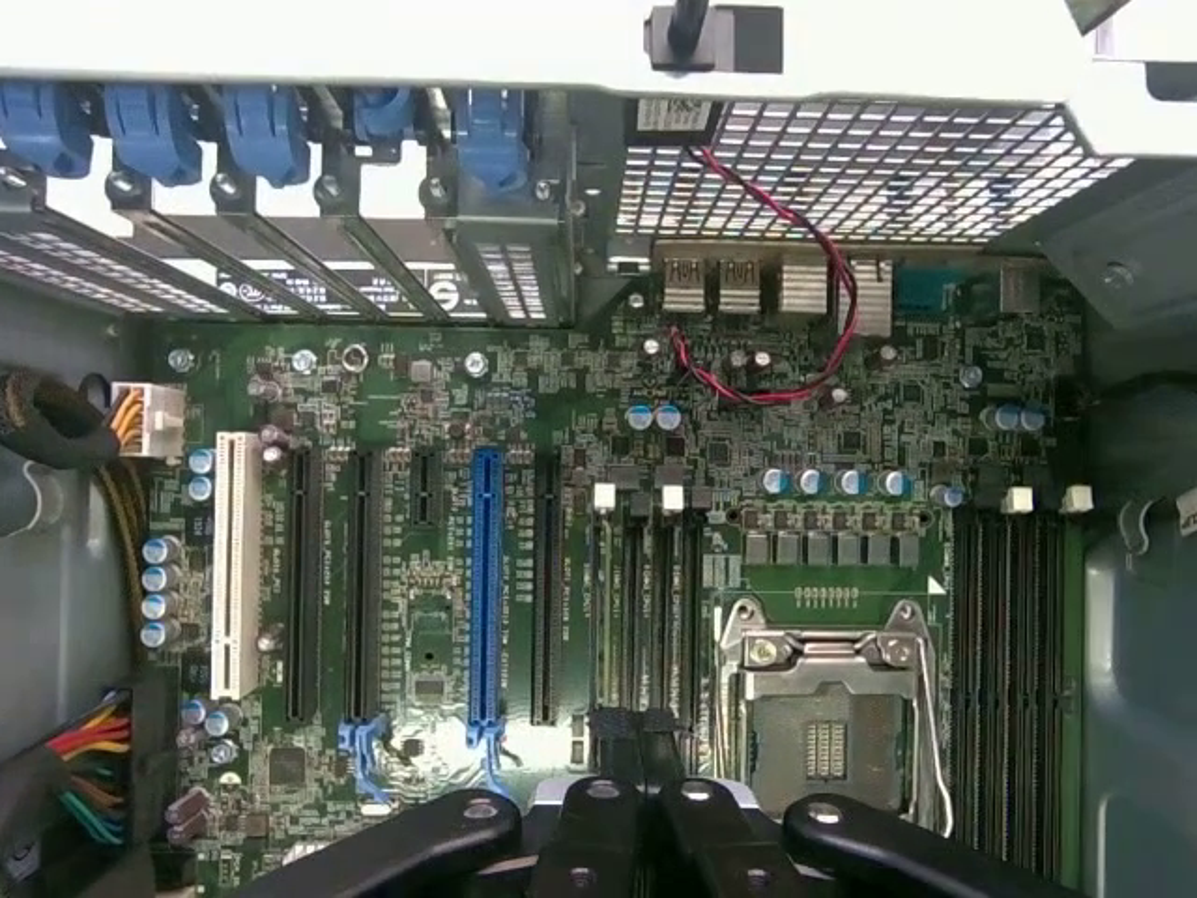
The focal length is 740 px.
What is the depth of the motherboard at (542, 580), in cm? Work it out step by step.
True size ≈ 31.5 cm
Opposite edges: (162, 588), (1075, 571)
Size in pixels = sqrt((1075 - 162)^2 + (588 - 571)^2) = 913 px
Depth = focal length * true size / size in pixels = 740 * 31.5 / 913 = 25.5 cm
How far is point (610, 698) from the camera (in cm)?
25.2
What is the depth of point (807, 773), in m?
0.251
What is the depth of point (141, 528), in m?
0.247
